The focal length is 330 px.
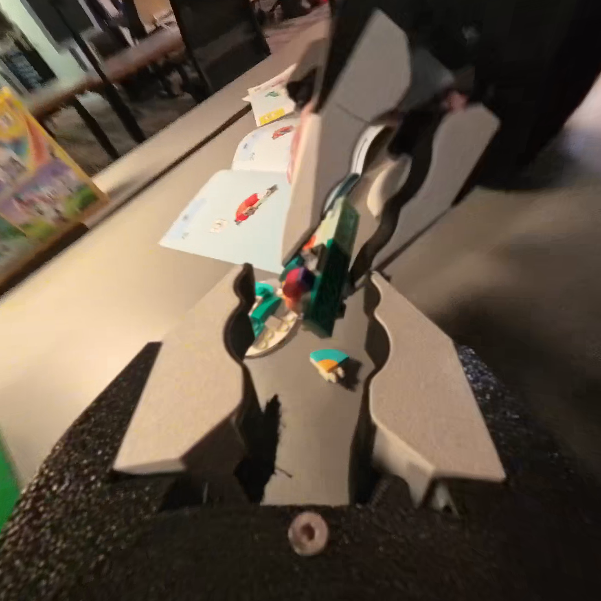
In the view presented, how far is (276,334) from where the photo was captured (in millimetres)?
214

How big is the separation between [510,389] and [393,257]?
0.082m

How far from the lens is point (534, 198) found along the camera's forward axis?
22.1 centimetres

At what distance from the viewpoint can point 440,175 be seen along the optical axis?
146 millimetres

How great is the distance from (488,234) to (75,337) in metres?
0.338

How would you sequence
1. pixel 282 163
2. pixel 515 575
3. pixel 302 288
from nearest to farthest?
pixel 515 575 → pixel 302 288 → pixel 282 163

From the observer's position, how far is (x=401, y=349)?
0.090 metres

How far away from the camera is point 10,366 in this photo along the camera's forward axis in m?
0.294

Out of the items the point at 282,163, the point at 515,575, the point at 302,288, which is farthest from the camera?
the point at 282,163

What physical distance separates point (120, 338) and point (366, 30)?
0.260 meters

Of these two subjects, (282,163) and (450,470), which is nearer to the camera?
(450,470)

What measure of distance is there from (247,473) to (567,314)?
18.2cm

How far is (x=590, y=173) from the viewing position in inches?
8.58

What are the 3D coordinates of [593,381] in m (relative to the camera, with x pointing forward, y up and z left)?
(0.142, -0.036, -0.130)

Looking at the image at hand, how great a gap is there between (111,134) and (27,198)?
428.9 centimetres

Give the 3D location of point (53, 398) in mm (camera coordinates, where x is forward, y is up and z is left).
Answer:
(250, -75, 187)

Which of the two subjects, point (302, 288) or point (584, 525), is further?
point (302, 288)

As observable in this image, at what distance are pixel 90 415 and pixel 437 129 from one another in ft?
0.518

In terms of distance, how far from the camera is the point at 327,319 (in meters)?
0.143

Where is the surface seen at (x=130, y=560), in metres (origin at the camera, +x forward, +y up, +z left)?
(0.046, -0.037, 0.024)

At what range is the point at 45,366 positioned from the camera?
278mm

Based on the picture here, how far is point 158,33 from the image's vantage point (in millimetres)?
2384
